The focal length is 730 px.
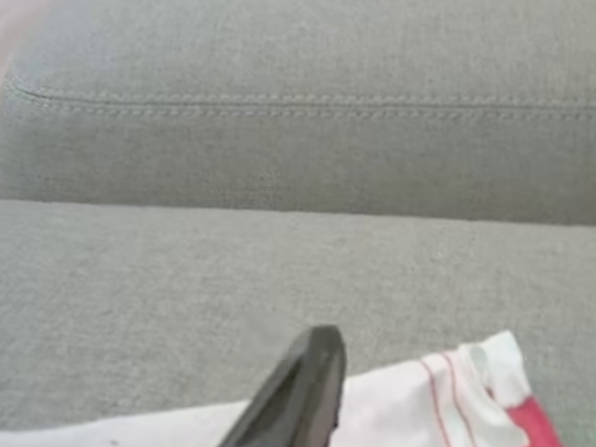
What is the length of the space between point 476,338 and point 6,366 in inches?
4.58

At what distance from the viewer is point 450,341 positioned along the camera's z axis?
0.184 meters

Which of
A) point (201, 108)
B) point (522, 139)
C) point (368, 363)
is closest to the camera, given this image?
point (368, 363)

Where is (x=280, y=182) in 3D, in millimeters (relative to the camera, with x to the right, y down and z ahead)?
(-8, -21, 410)

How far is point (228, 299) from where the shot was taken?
0.210 metres

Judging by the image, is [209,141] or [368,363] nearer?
[368,363]

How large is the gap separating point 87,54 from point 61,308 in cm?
26.2

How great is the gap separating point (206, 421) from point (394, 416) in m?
0.041

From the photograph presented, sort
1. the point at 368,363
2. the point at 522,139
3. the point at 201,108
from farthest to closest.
the point at 201,108, the point at 522,139, the point at 368,363

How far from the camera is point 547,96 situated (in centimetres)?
36.9

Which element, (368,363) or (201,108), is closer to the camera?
(368,363)

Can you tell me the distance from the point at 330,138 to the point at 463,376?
245 millimetres

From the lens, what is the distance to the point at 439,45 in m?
0.397

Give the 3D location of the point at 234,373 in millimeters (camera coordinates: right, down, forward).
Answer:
(-15, 37, 184)

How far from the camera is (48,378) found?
0.192 metres

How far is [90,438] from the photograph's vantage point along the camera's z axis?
0.166 m

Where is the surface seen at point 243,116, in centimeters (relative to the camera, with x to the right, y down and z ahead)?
(-2.7, -5.6, 40.8)

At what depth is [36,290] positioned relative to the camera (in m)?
0.225

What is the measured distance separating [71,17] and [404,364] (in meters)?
0.378

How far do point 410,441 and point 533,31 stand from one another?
0.296 m

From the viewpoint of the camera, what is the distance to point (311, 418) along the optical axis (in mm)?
91

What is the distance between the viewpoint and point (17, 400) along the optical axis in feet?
0.614
